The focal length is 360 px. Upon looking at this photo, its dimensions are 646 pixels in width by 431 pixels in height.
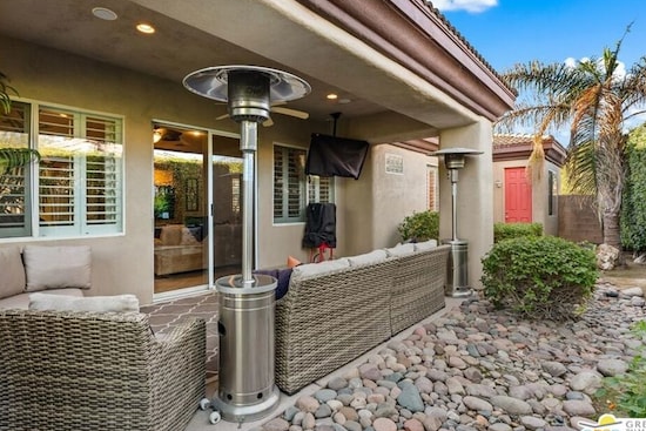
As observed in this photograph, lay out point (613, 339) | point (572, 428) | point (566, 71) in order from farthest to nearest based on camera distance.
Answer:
point (566, 71) → point (613, 339) → point (572, 428)

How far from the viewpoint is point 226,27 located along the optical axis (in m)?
2.69

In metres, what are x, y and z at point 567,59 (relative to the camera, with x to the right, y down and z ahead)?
(5.13, -3.28, 7.74)

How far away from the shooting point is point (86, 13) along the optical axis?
3.28 m

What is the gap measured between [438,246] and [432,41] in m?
2.75

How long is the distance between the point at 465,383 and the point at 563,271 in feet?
6.72

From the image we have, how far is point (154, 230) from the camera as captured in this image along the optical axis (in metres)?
5.18

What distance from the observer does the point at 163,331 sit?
2.61 m

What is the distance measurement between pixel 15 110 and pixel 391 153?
701 cm

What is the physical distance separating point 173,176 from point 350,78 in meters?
3.39

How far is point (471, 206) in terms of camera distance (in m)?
6.07

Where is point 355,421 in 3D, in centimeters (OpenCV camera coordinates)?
(22, 139, 252)

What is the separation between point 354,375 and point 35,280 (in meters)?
3.29

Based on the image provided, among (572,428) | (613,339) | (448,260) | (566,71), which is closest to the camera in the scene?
(572,428)

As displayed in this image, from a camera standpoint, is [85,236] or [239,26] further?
[85,236]

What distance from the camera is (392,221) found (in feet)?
28.6

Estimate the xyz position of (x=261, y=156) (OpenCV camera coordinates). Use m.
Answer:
(-1.13, -1.08, 6.59)

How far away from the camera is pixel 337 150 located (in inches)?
290

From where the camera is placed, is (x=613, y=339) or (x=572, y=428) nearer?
(x=572, y=428)

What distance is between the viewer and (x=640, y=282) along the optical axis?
21.3 ft

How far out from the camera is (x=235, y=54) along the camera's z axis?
13.9 ft

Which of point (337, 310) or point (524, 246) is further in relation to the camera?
point (524, 246)

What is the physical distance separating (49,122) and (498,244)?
5.73 meters
